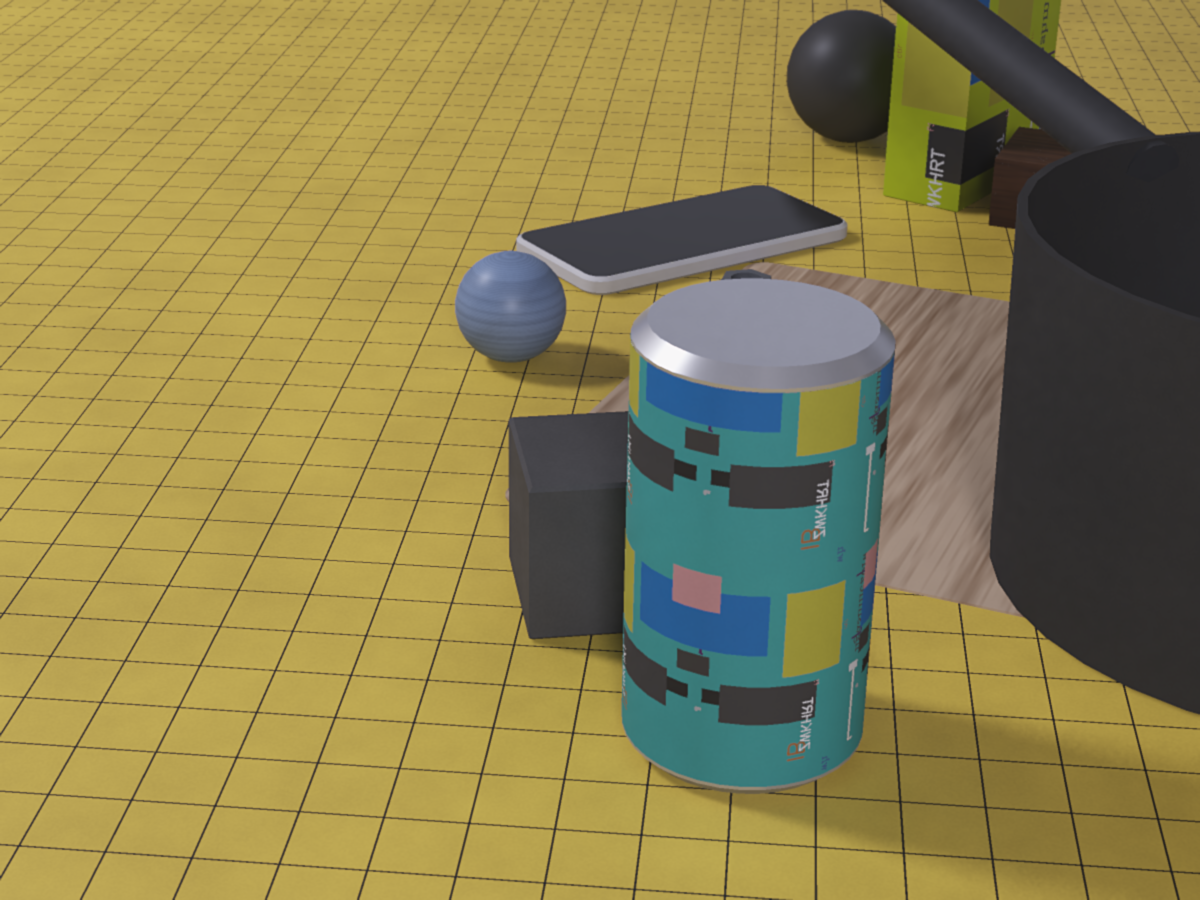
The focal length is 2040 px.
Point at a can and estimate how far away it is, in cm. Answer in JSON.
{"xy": [752, 530], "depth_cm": 49.8}
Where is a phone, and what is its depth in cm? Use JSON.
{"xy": [681, 238], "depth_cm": 89.6}
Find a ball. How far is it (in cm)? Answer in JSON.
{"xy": [844, 75], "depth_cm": 101.3}
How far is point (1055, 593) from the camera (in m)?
0.600
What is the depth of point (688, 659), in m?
0.519
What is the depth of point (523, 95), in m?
1.125
